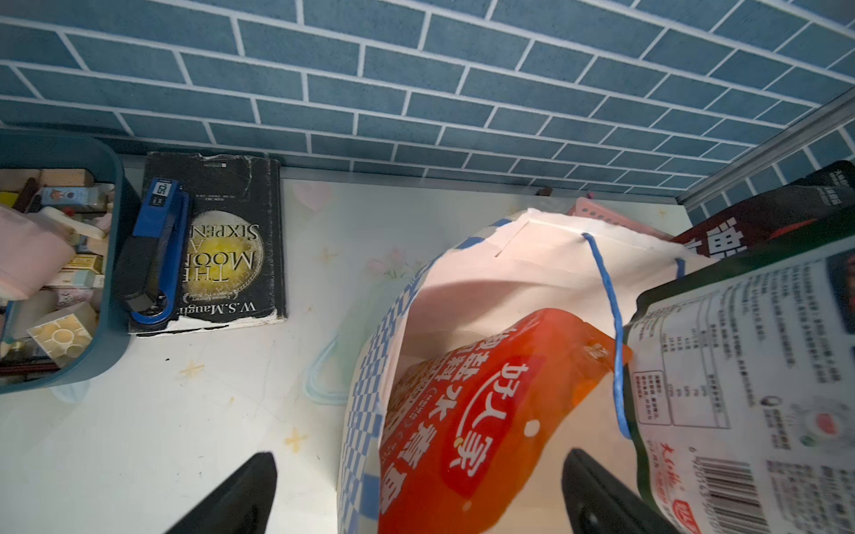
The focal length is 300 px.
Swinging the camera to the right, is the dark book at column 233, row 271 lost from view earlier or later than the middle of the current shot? Earlier
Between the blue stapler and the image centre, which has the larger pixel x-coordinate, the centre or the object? The centre
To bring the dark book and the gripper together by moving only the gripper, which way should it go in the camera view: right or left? Left
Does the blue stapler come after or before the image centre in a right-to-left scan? After
